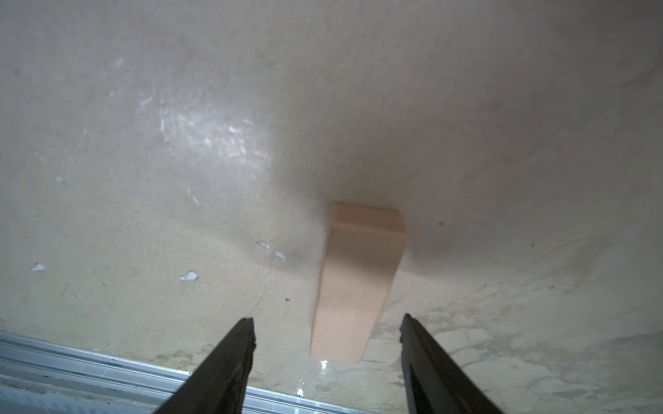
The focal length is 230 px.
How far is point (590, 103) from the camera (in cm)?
7.1
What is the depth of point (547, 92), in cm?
7.0
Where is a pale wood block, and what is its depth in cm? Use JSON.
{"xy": [367, 237], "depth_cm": 8.5}
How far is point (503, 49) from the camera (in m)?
0.065
